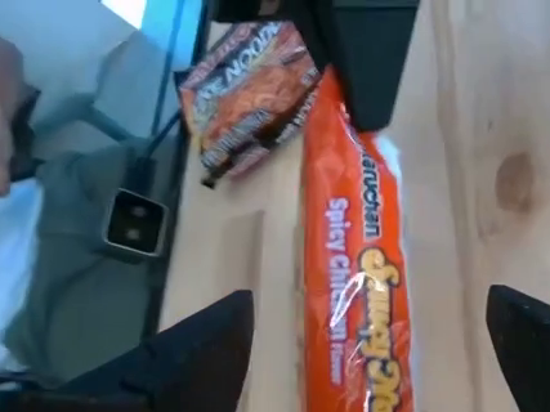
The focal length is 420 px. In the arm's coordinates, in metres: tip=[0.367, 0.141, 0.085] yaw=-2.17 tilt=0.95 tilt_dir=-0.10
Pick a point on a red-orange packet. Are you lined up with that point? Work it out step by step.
Red-orange packet: pixel (360, 410)
Where the gripper would land if lowered vertically: (375, 305)
Offset right in the image ≈ -0.007 m
Offset up in the image ≈ -0.025 m
Image right, in the arm's axes = (cos(yaw), sin(yaw)) = (cos(-2.17), sin(-2.17)) = (-0.564, -0.826)
Image up, in the arm's axes = (-sin(yaw), cos(yaw)) = (0.826, -0.564)
Move = offset right × image right + offset up × image up = -0.007 × (-0.564, -0.826) + (-0.025) × (0.826, -0.564) = (-0.017, 0.020) m
Goal = tip + move = (0.367, 0.141) + (-0.017, 0.020) = (0.350, 0.161) m
Distance to move = √((-0.017)² + 0.020²) = 0.026 m
Lined up (within 0.02 m)? 0.026 ≥ 0.02, so no
